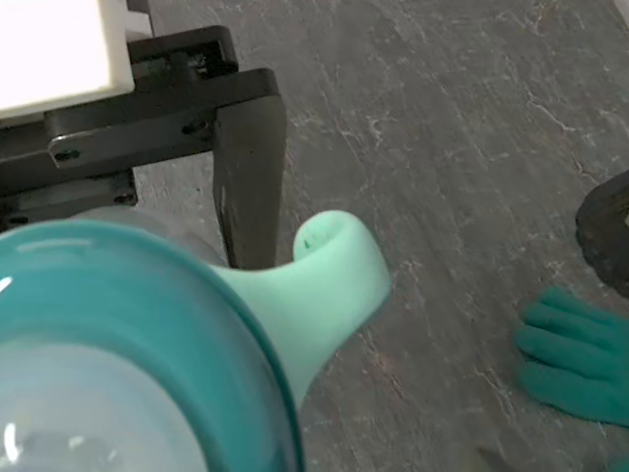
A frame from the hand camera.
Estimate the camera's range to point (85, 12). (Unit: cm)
Maybe 11.0 centimeters.
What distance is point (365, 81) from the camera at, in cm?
Depth: 65.7 centimeters.
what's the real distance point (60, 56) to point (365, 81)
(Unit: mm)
About 566 millimeters, straight-line.
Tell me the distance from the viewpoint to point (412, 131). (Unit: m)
Its depth is about 0.646 meters.
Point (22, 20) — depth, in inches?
About 4.3 inches.
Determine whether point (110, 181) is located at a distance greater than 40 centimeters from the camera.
no
